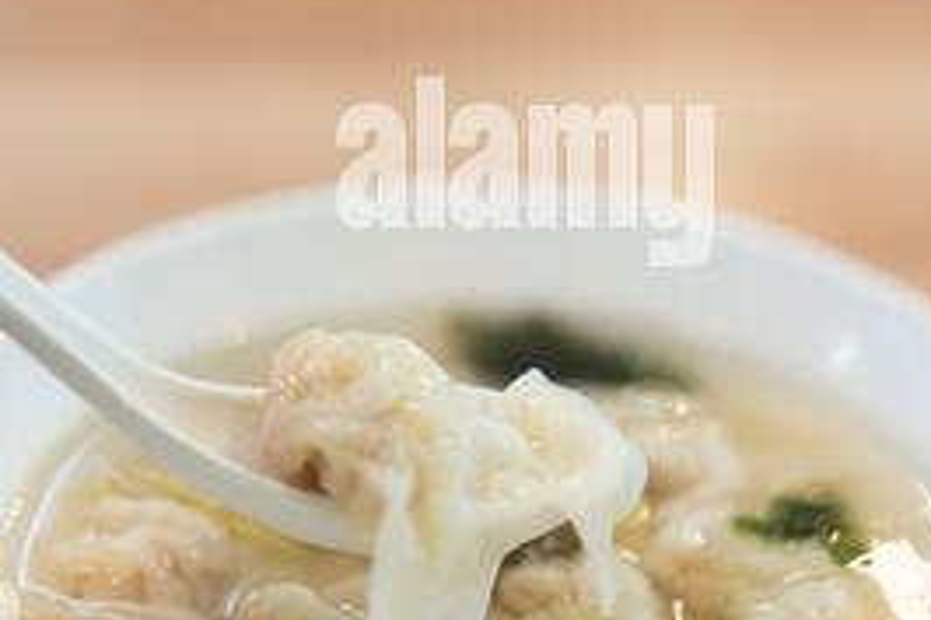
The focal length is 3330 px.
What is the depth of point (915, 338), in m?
0.584
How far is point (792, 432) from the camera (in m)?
0.598
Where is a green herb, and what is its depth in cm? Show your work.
Pixel: (554, 352)
Edges: (453, 331), (687, 380)
Size in pixels = √((687 − 453)² + (380 − 331)²) = 239 px
True size ≈ 4.4 cm
Depth = focal length × true size ÷ size in pixels = 3330 × 4.4 ÷ 239 = 61.3 cm
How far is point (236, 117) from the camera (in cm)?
74.2
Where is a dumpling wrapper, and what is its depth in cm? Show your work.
Pixel: (442, 481)
Edges: (267, 397), (614, 565)
Size in pixels = √((614 − 267)² + (565 − 397)²) = 386 px
True size ≈ 5.9 cm
Depth = focal length × true size ÷ size in pixels = 3330 × 5.9 ÷ 386 = 50.9 cm
